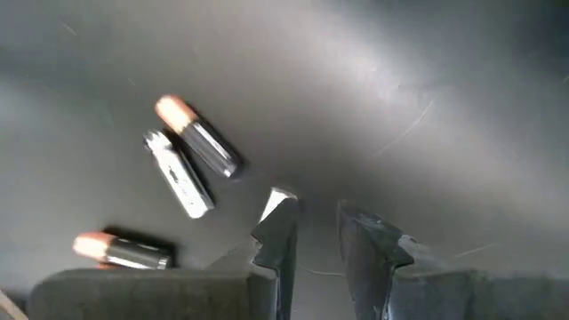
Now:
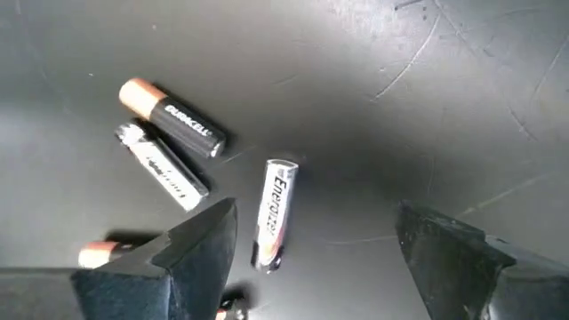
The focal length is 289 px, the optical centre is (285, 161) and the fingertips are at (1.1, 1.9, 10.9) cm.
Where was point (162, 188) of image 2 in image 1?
[173, 193]
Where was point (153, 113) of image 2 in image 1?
[184, 129]
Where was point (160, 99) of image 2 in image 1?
[193, 119]
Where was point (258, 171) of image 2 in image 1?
[261, 195]
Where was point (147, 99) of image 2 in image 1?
[182, 116]
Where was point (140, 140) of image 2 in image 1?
[165, 149]
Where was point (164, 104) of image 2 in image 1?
[195, 124]
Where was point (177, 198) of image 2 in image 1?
[185, 205]
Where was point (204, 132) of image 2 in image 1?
[225, 154]
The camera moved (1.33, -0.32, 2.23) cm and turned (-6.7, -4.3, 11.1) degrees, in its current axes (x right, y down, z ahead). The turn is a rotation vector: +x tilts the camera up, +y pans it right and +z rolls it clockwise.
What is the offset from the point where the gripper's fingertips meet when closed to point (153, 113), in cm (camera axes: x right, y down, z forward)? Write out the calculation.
Match in image 1: (184, 129)
Lens distortion: small
Without the rotation = (184, 129) rotated by (6.7, 4.3, -11.1) degrees = (199, 114)
Disparity in x = 199 - 153 = 46 px
Pixels from centre = 199 - 285 = -86 px
Depth = (focal length * move right - pixels from centre * move ahead) / disparity = (289 * 1.33 - (-86) * 2.23) / 46 = (384.37 - (-191.78)) / 46 = 576.15 / 46 = 12.5 cm
Right of the camera = (x - centre x) * depth / focal length = (153 - 285) * 12.5 / 289 = -5.7 cm
Down from the camera = (y - centre y) * depth / focal length = (113 - 161) * 12.5 / 289 = -2.1 cm
From the fingertips = (right, down, depth) - fingertips = (-5.7, -2.1, 12.5) - (1.1, 1.9, 10.9) = (-6.8, -4.0, 1.6) cm
Between the fingers? no
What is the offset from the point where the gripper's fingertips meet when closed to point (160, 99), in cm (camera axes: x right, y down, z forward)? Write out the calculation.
Match in image 1: (193, 119)
Lens distortion: small
Without the rotation = (193, 119) rotated by (6.7, 4.3, -11.1) degrees = (205, 102)
Disparity in x = 205 - 160 = 45 px
Pixels from centre = 205 - 285 = -80 px
Depth = (focal length * move right - pixels from centre * move ahead) / disparity = (289 * 1.33 - (-80) * 2.23) / 45 = (384.37 - (-178.4)) / 45 = 562.77 / 45 = 12.5 cm
Right of the camera = (x - centre x) * depth / focal length = (160 - 285) * 12.5 / 289 = -5.4 cm
Down from the camera = (y - centre y) * depth / focal length = (99 - 161) * 12.5 / 289 = -2.7 cm
From the fingertips = (right, down, depth) - fingertips = (-5.4, -2.7, 12.5) - (1.1, 1.9, 10.9) = (-6.5, -4.6, 1.6) cm
Between the fingers? no
